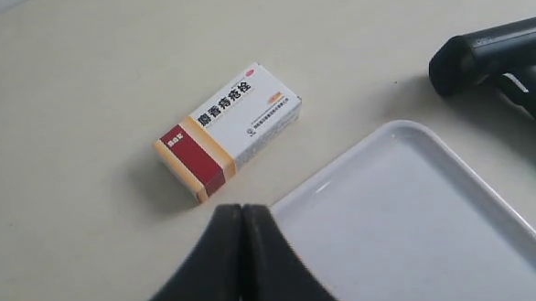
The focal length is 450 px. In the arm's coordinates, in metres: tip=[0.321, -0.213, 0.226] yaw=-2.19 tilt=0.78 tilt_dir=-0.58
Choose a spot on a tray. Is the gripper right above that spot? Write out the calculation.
Tray: at (404, 234)
Where the gripper would land: (256, 292)
Offset right in the image ≈ 0.120 m
Offset up in the image ≈ 0.044 m
Image right, in the arm's axes = (cos(yaw), sin(yaw)) = (cos(-2.19), sin(-2.19)) = (-0.580, -0.814)
Image up, in the arm's axes = (-sin(yaw), cos(yaw)) = (0.814, -0.580)
Move = offset right * image right + offset up * image up = 0.120 * (-0.580, -0.814) + 0.044 * (0.814, -0.580) = (-0.034, -0.123) m
Goal = tip + move = (0.321, -0.213) + (-0.034, -0.123) = (0.287, -0.336) m
Distance to move = sqrt((-0.034)^2 + (-0.123)^2) = 0.128 m
Lined up (within 0.02 m)? 0.128 >= 0.02, so no
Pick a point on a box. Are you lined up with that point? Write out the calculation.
Box: at (208, 147)
Where the gripper would land: (256, 292)
Offset right in the image ≈ -0.038 m
Offset up in the image ≈ 0.110 m
Image right, in the arm's axes = (cos(yaw), sin(yaw)) = (cos(-2.19), sin(-2.19)) = (-0.580, -0.814)
Image up, in the arm's axes = (-sin(yaw), cos(yaw)) = (0.814, -0.580)
Move = offset right * image right + offset up * image up = -0.038 * (-0.580, -0.814) + 0.110 * (0.814, -0.580) = (0.112, -0.033) m
Goal = tip + move = (0.321, -0.213) + (0.112, -0.033) = (0.433, -0.246) m
Distance to move = sqrt(0.112^2 + (-0.033)^2) = 0.117 m
Lined up (within 0.02 m)? 0.117 >= 0.02, so no
